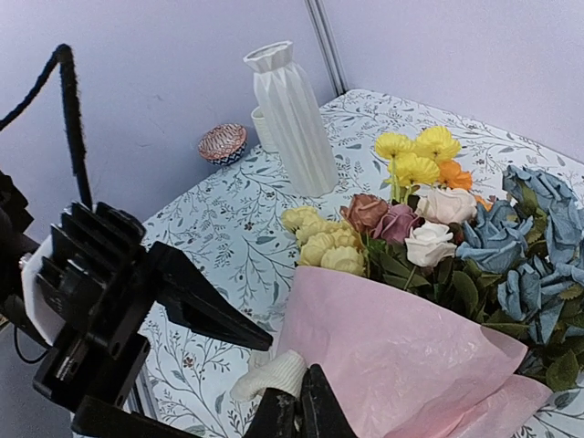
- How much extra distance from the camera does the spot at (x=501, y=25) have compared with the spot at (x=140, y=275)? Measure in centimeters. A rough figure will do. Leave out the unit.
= 19
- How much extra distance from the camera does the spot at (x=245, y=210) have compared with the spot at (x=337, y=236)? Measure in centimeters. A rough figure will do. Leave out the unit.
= 20
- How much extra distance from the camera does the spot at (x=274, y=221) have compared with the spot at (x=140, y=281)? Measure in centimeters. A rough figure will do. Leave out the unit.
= 34
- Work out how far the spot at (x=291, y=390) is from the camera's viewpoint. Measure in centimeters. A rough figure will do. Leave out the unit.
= 8
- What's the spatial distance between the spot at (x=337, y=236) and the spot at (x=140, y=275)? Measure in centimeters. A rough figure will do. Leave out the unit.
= 23
